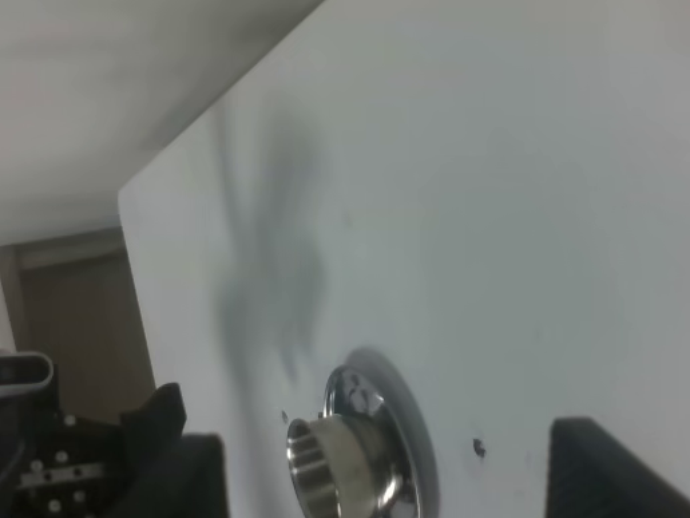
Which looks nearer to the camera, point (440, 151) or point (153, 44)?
point (440, 151)

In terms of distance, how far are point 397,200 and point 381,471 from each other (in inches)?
5.04

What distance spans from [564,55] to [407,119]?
96 millimetres

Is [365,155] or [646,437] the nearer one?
[646,437]

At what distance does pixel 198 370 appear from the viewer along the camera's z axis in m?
0.701

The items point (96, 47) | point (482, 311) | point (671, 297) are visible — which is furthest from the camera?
point (96, 47)

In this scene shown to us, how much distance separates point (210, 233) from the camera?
59.9cm

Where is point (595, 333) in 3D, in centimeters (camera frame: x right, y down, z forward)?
(8.1, 2.4, 26.2)

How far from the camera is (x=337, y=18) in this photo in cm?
37.4

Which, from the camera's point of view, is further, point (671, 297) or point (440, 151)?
point (440, 151)

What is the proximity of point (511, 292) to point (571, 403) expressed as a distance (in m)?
0.044

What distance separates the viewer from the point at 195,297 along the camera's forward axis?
0.666 meters

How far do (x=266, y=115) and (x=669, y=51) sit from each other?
0.928 feet

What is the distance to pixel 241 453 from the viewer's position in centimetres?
63.8

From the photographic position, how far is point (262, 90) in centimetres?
46.6

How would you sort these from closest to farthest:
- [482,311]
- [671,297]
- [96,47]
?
[671,297] < [482,311] < [96,47]

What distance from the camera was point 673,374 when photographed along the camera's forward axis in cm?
23.7

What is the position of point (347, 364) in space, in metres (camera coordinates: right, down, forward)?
(0.001, 0.056, 0.434)

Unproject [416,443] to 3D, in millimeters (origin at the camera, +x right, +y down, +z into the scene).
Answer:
(33, 85, 377)

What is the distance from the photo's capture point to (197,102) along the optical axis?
61.7 cm

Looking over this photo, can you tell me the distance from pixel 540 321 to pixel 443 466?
0.356ft

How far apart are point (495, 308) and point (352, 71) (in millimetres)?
133

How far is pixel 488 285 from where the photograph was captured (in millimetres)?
308
